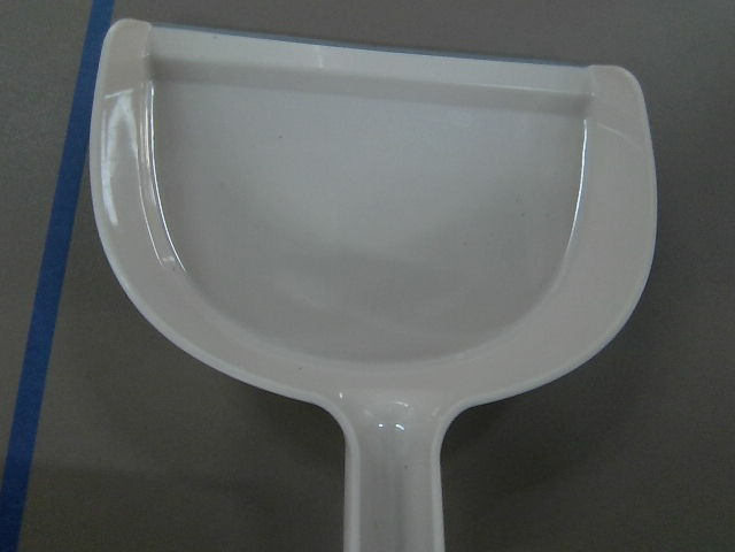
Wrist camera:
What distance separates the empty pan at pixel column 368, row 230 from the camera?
approx. 0.231 m
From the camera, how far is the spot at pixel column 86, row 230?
approx. 0.226 m
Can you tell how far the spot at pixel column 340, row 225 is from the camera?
approx. 0.230 m
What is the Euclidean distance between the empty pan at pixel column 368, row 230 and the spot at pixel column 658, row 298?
approx. 0.141 m
